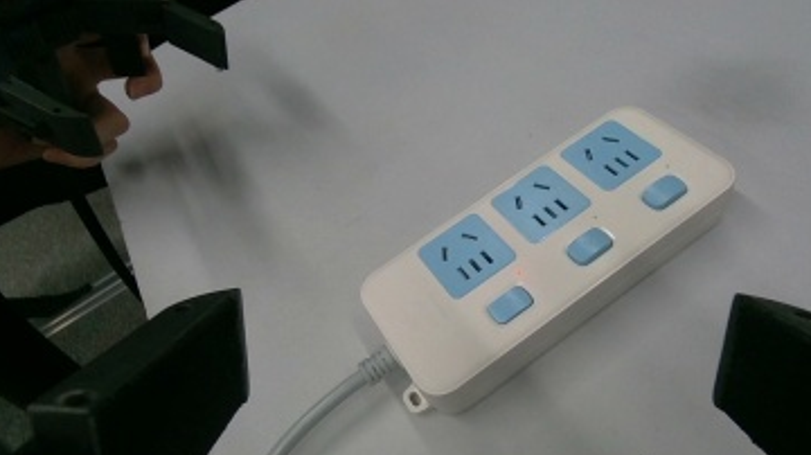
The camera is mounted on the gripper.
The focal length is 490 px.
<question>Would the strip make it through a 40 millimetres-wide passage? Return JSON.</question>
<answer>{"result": false}</answer>
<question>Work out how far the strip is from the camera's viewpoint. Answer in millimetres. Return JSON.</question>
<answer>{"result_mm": 209}</answer>
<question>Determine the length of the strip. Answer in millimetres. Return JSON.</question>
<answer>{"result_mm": 164}</answer>
